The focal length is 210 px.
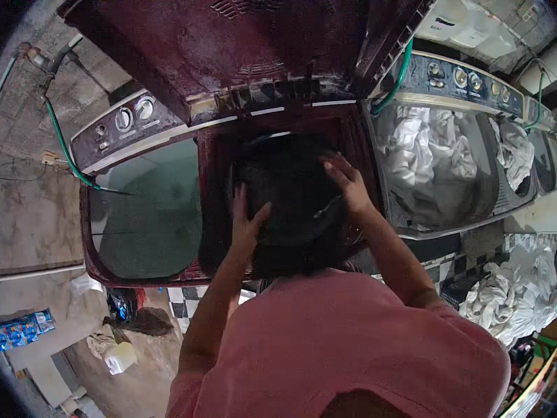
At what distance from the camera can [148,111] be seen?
0.41 meters

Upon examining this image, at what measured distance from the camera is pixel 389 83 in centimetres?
43.2

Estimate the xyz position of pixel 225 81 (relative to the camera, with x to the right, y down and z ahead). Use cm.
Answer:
(-10.7, -24.8, 35.3)

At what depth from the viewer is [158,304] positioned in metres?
1.35

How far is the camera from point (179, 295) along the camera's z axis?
53.24 inches

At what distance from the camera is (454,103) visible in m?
0.44

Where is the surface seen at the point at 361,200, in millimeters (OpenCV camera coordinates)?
(152, -17, 373)

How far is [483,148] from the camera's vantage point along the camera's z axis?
50.6 cm

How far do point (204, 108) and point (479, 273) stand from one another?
2100 mm

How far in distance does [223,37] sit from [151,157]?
69.4 cm

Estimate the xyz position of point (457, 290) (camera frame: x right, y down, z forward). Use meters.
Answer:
(1.389, 0.641, 1.132)

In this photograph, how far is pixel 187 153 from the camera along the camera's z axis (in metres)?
0.82

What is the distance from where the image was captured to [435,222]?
0.54 meters

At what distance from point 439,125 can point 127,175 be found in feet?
4.21

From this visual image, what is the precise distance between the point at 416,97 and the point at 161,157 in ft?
3.13

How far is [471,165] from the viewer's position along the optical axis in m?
0.55

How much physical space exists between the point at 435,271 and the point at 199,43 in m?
1.85
